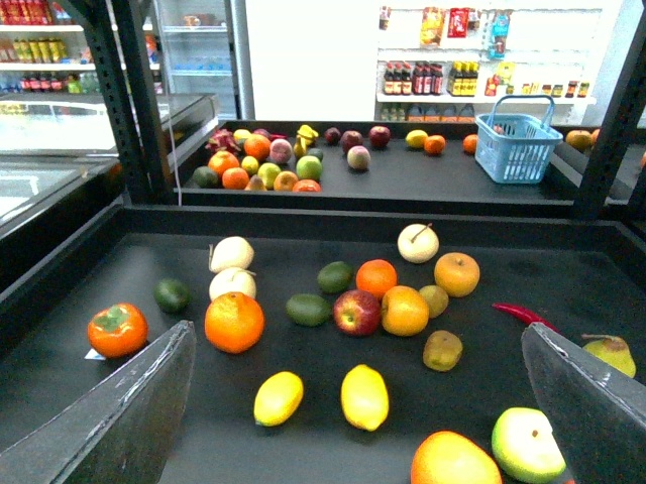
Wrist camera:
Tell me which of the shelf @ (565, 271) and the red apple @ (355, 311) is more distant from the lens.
The shelf
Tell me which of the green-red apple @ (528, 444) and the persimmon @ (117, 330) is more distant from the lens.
The persimmon
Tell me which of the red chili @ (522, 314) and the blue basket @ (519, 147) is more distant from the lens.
The blue basket
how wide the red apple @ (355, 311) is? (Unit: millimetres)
78 millimetres
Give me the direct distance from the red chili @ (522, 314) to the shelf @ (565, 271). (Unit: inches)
8.7 inches
